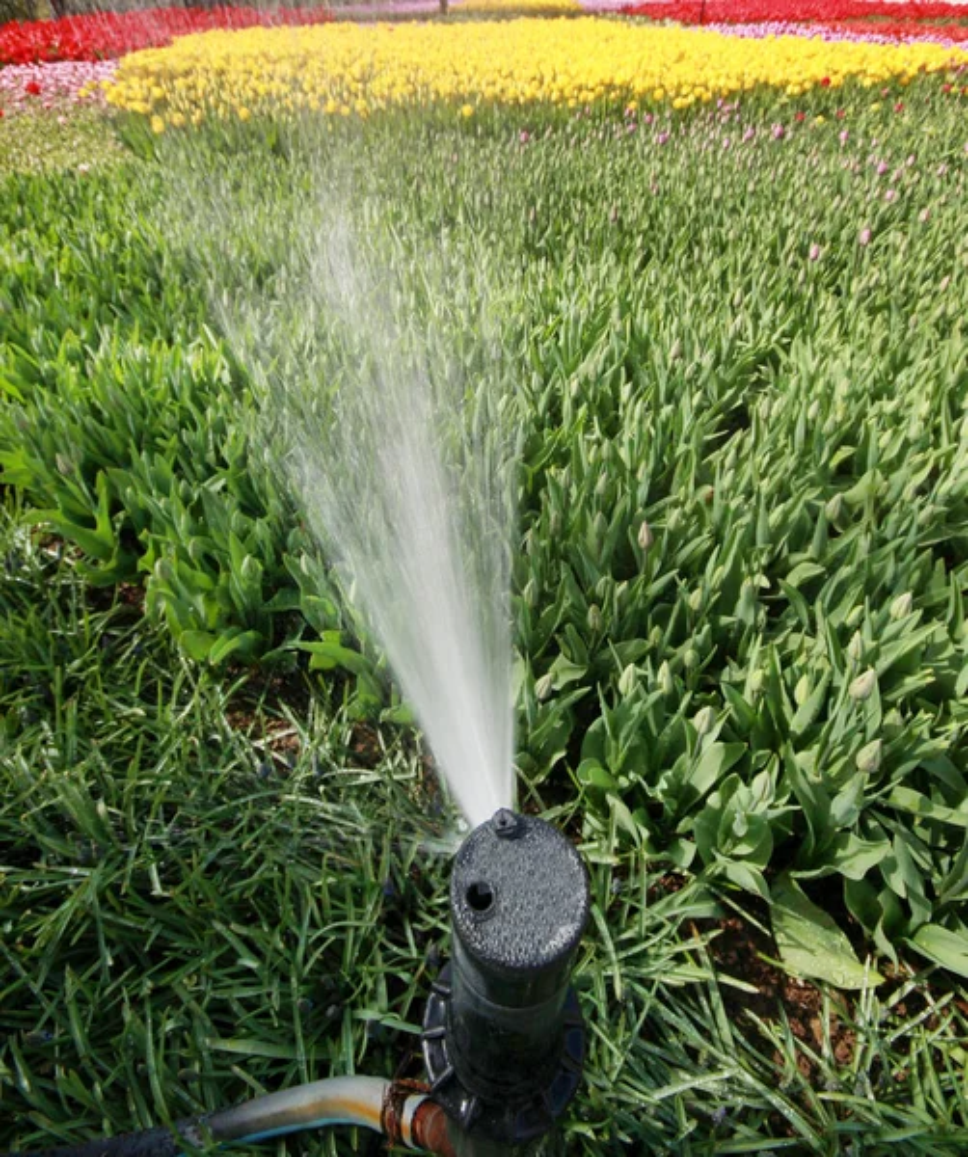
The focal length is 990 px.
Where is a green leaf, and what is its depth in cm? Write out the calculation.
Position in the image: (814, 941)
Endpoints: (772, 893), (859, 988)
Size in pixels = √((859 - 772)² + (988 - 893)²) = 129 px
True size ≈ 7.9 cm
Distance from the camera = focal length × true size / size in pixels = 990 × 7.9 / 129 = 60.6 cm
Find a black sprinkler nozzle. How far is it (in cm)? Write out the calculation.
Position in the image: (508, 986)
Endpoints: (496, 1144), (523, 816)
Size in pixels = √((523 - 496)² + (1144 - 816)²) = 329 px
True size ≈ 12.2 cm
Distance from the camera = focal length × true size / size in pixels = 990 × 12.2 / 329 = 36.7 cm
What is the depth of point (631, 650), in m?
0.712
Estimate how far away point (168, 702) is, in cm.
76.5
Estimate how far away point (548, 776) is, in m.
0.727
